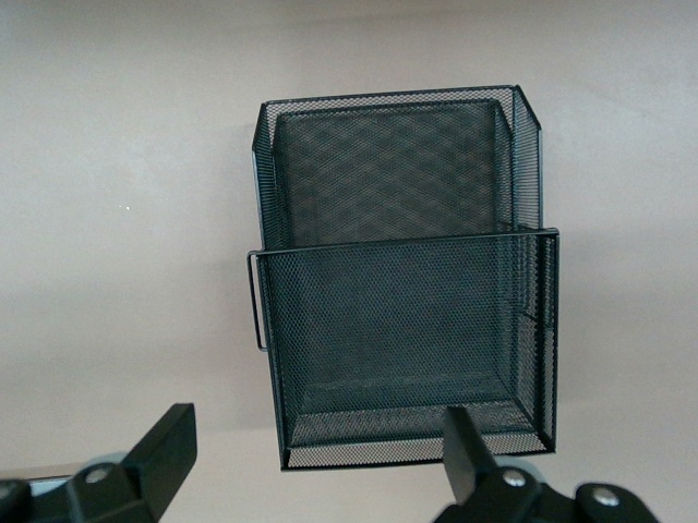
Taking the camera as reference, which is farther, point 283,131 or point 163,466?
point 283,131

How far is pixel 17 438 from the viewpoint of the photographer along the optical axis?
21.15 inches

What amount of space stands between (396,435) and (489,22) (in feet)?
1.450

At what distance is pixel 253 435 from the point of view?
53.6cm

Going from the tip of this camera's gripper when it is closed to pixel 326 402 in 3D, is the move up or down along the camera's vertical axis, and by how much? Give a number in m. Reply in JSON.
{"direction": "down", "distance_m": 0.103}

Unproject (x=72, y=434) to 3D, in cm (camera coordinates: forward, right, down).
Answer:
(53.6, -35.8, 22.0)

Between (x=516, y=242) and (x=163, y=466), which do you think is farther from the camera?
(x=516, y=242)

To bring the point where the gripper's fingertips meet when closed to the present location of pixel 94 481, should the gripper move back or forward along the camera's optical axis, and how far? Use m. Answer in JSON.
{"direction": "back", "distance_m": 0.061}

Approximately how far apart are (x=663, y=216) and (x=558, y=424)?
0.922ft

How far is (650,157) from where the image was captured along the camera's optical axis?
474 millimetres

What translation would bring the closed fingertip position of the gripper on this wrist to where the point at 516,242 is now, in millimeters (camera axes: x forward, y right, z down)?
(256, 175, -81)

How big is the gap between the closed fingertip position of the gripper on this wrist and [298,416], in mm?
315

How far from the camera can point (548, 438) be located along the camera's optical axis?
37.8 cm

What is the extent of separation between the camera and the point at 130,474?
11.2 centimetres

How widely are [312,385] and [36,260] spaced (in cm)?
36.1

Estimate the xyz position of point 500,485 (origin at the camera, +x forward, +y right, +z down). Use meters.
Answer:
(0.102, 0.036, 0.054)

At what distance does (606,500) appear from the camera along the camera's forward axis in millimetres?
94

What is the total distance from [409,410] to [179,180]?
1.205ft

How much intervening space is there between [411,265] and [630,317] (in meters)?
0.275

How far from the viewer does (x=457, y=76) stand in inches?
18.18

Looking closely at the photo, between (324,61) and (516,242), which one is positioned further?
(324,61)

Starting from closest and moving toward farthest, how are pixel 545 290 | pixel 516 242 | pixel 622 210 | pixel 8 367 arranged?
pixel 545 290, pixel 516 242, pixel 622 210, pixel 8 367

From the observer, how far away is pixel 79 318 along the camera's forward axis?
51.0 centimetres

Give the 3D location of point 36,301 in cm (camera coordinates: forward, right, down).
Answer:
(50.7, -38.2, 4.6)

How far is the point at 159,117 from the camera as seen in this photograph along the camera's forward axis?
47.0 cm

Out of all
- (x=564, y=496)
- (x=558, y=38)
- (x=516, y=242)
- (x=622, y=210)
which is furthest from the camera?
(x=622, y=210)

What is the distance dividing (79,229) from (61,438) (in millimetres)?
275
